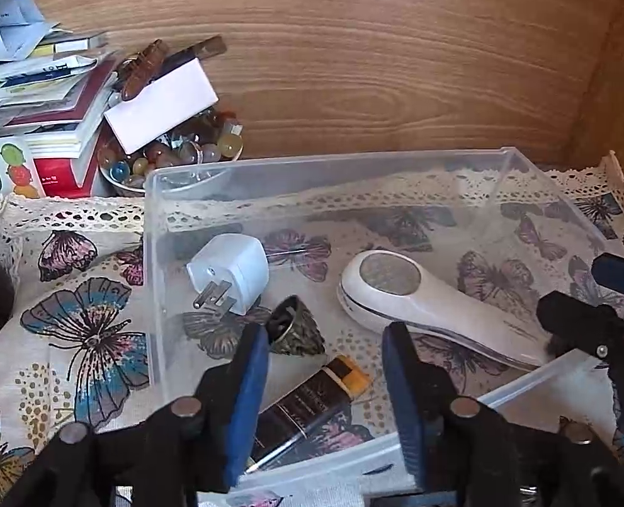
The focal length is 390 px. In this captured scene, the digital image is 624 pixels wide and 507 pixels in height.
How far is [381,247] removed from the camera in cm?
27.6

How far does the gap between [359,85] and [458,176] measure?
0.396ft

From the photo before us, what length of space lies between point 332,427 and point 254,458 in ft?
0.141

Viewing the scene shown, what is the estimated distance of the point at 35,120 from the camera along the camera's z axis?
167 millimetres

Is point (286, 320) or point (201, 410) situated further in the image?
point (286, 320)

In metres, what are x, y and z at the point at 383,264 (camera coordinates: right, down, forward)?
(0.040, 0.006, 0.213)

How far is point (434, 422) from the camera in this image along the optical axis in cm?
6.9

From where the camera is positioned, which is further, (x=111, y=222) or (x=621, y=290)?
(x=111, y=222)

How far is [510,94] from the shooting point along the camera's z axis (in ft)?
1.172

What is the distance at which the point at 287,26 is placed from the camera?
27.1 centimetres

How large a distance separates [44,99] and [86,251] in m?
0.101

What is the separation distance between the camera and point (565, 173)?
35.4 cm

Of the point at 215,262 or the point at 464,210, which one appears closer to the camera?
the point at 215,262

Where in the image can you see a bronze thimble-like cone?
[295, 327]

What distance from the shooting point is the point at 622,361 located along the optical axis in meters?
0.106

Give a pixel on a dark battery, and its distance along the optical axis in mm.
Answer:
(310, 407), 174 mm

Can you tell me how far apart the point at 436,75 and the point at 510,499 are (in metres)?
0.363

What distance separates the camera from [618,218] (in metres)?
0.333

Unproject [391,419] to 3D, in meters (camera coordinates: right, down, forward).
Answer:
(0.040, 0.086, 0.184)

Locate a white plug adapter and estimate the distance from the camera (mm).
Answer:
[228, 271], 197 mm

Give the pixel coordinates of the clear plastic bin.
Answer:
(326, 161)
